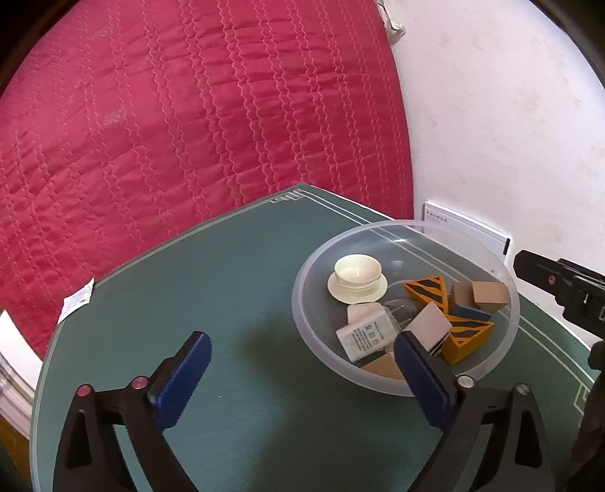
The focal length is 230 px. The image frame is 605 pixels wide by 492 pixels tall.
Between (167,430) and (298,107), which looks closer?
(167,430)

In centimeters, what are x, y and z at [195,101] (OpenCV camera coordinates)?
(-26.4, -39.7, 41.4)

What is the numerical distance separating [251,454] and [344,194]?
71.0 cm

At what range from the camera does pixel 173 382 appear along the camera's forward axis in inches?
2.76

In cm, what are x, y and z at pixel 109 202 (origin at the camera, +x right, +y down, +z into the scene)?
(-49.0, -16.0, 41.6)

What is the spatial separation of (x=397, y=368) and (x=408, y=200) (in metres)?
0.893

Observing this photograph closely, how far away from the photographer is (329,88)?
0.537 m

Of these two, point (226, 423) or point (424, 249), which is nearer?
point (226, 423)

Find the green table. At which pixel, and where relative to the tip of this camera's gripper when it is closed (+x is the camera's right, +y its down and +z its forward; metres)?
[246,295], offset (-0.072, 0.002, 0.153)

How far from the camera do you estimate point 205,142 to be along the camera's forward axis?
0.478 m

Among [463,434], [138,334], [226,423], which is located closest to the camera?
[463,434]

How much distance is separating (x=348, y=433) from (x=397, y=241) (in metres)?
0.238

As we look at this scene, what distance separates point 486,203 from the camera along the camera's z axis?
59.5 centimetres

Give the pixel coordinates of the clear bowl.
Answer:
(303,303)

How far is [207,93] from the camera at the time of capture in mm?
417

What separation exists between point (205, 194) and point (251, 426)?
1.767ft

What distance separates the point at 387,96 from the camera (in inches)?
24.29

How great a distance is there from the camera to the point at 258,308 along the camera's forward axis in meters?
0.261

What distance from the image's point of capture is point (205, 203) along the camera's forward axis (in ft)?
1.791
